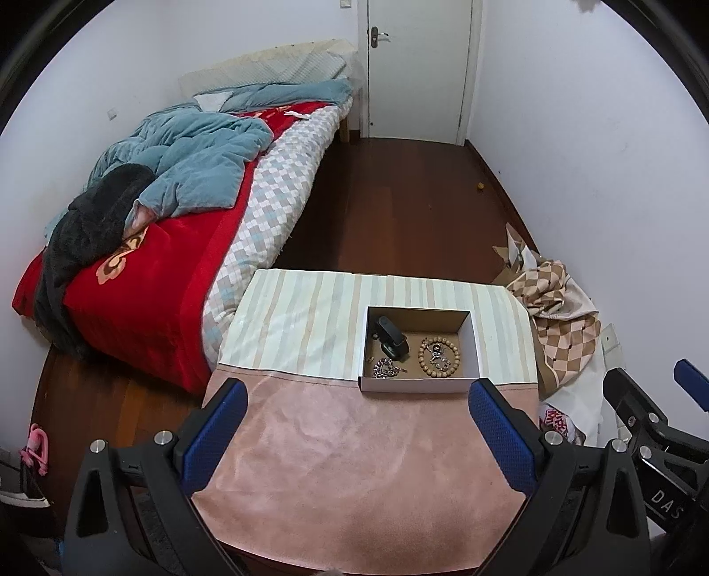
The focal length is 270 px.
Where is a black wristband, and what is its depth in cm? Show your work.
Location: (390, 338)
Opposite edges: (375, 323), (406, 356)
Apparent size = √((406 - 375)² + (356 - 323)²) = 45 px
True size ≈ 7.4 cm
Distance from the camera = focal length × true size / apparent size = 270 × 7.4 / 45 = 44.4 cm
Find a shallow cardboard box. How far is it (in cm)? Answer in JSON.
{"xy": [470, 346], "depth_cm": 40.1}
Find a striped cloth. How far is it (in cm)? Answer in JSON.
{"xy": [301, 319], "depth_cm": 49.2}
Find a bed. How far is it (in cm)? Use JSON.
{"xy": [146, 266], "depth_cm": 50.8}
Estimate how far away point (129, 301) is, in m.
0.461
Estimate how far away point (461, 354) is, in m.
0.438
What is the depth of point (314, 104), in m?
1.267
